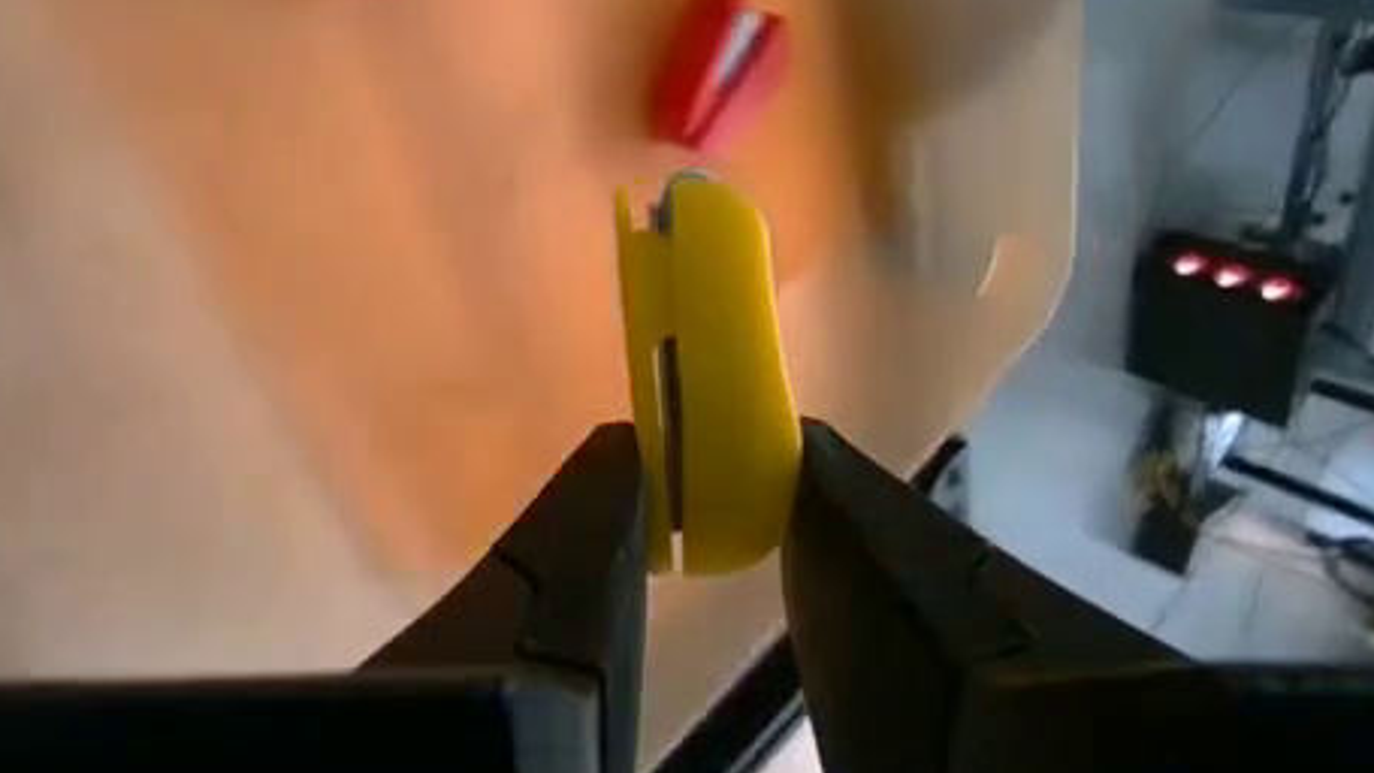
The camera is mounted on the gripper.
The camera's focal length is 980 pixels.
the small yellow stapler camera distance: 9.4 centimetres
the small yellow stapler actual length: 4.0 centimetres
the small yellow stapler breadth: 1.5 centimetres
